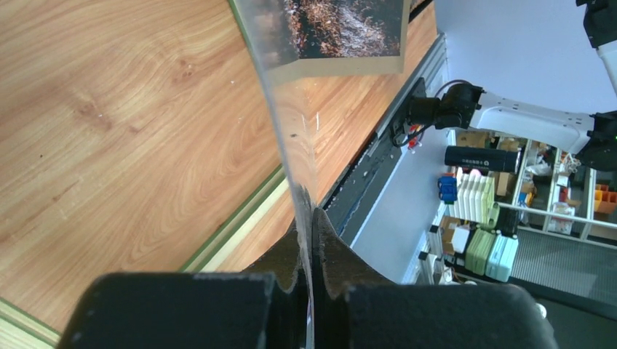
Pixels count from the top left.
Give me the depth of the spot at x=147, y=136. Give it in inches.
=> 10.9 in
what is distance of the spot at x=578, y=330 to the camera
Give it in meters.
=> 3.256 m
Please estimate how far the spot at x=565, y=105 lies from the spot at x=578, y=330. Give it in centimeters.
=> 365.6 cm
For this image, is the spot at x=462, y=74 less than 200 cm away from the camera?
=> Yep
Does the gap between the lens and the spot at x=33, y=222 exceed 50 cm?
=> Nope
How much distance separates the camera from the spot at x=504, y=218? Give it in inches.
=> 157.9 in
